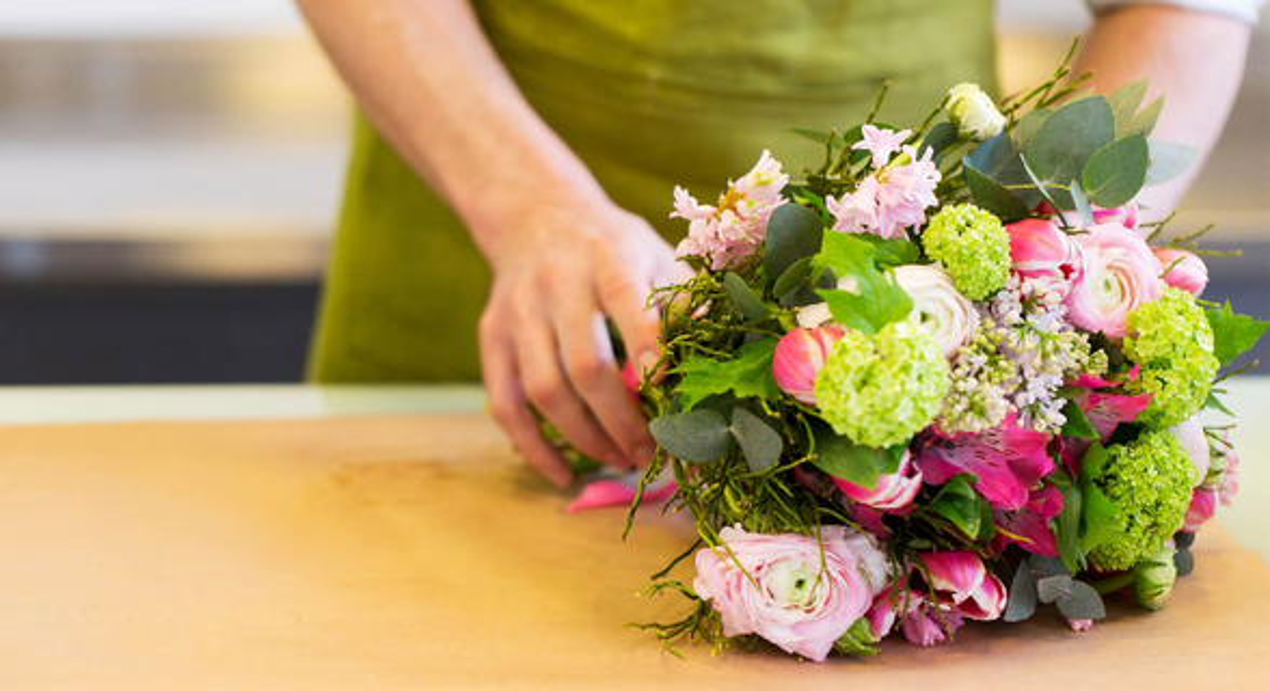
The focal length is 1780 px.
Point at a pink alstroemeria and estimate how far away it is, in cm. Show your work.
Position in the image: (992, 463)
Opposite edges: (919, 461), (1052, 463)
Apparent span = sqrt((1052 - 919)**2 + (463 - 461)**2) = 133 px
Physical span ~ 5.9 cm
Depth = focal length * physical span / apparent span = 1780 * 5.9 / 133 = 79.0 cm
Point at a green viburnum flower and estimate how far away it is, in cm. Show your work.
Position in the image: (1171, 357)
Opposite edges: (1169, 288), (1173, 424)
Apparent span = sqrt((1173 - 1169)**2 + (424 - 288)**2) = 136 px
Physical span ~ 6.2 cm
Depth = focal length * physical span / apparent span = 1780 * 6.2 / 136 = 81.1 cm
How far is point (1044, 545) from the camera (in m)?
0.837
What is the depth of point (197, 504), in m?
1.041
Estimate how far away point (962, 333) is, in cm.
77.5
